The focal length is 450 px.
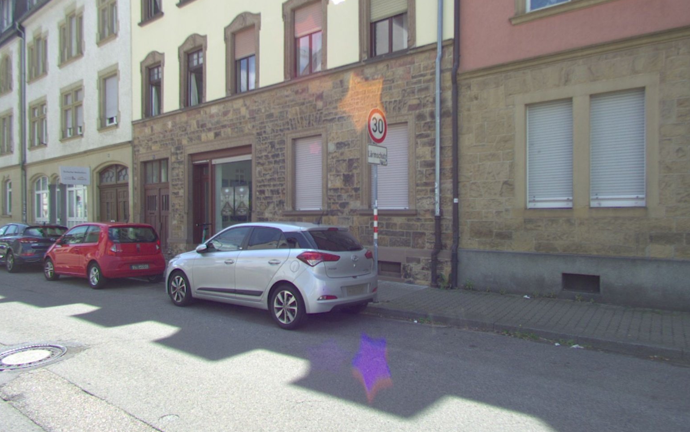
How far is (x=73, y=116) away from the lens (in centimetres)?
1885

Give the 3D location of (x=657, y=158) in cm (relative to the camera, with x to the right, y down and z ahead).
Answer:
(473, -84, 713)

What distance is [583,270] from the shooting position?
25.1ft

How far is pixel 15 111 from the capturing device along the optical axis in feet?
73.3

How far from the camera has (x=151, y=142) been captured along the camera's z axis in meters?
15.1

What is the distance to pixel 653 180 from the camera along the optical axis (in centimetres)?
719

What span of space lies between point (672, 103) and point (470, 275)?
406cm

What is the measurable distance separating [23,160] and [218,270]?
21.1 m

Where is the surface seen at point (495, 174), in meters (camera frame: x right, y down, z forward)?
(2.76, -0.75, 8.47)

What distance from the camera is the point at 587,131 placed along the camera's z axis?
7.63 m

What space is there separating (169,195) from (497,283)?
10.7 meters

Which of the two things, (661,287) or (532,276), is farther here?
(532,276)

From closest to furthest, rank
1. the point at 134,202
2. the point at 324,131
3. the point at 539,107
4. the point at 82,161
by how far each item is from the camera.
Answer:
the point at 539,107
the point at 324,131
the point at 134,202
the point at 82,161

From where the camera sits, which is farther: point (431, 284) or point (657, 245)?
point (431, 284)

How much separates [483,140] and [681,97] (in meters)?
2.90

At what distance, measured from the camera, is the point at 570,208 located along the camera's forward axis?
26.3 feet

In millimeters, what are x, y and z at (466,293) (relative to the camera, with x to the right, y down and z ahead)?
(2263, 1411, 8569)

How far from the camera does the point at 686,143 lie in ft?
22.7

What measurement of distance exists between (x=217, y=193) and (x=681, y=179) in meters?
11.3

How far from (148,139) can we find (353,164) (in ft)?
29.1

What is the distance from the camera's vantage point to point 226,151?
1299 cm

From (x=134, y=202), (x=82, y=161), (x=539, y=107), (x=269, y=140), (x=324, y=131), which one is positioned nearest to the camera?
(x=539, y=107)

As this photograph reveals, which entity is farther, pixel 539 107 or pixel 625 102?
pixel 539 107
